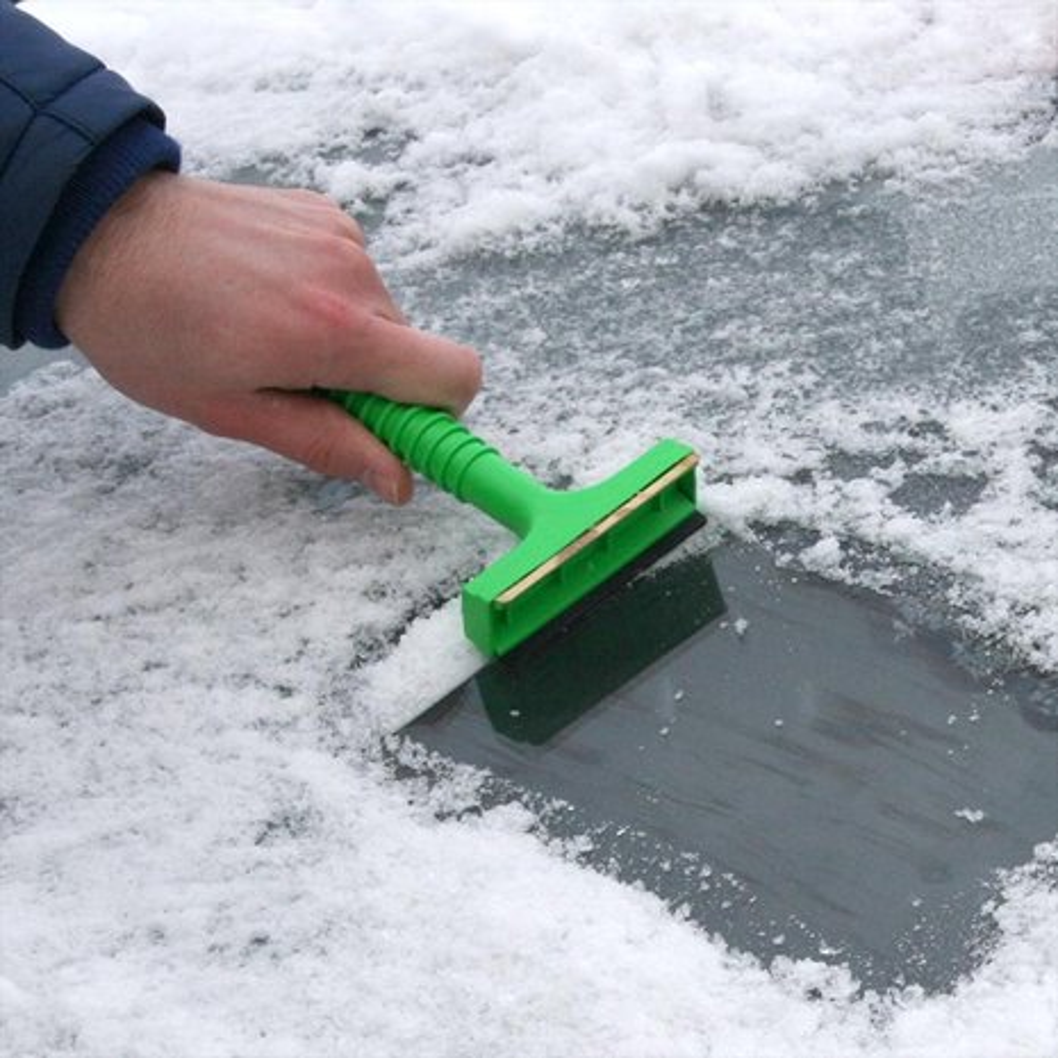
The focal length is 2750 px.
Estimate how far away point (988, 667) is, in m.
0.801
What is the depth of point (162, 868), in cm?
76.9
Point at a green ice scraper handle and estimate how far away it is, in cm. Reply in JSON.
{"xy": [451, 458], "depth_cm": 85.4}
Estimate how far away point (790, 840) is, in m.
0.759
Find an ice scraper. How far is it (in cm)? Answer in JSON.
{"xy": [540, 519], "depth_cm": 83.4}
